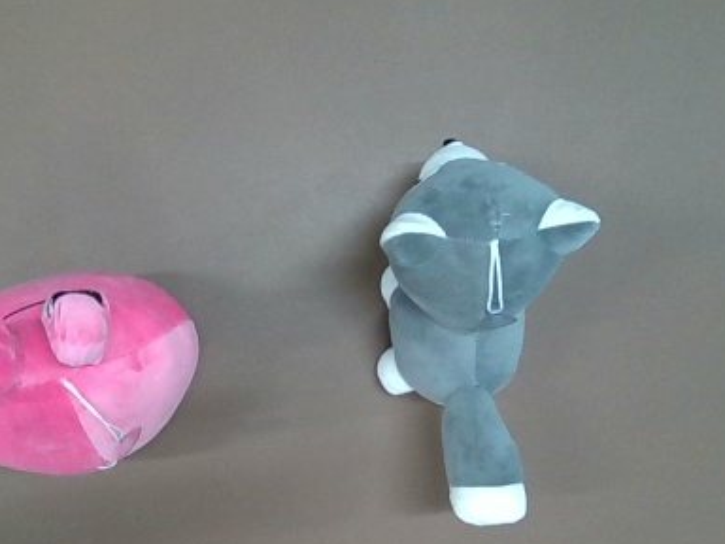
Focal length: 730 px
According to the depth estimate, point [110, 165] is 59.1cm from the camera.
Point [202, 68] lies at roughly 60.2cm from the camera.
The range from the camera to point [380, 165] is 62.0cm.
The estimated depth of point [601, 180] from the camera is 64.3cm.
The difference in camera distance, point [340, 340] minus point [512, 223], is 14.1cm.
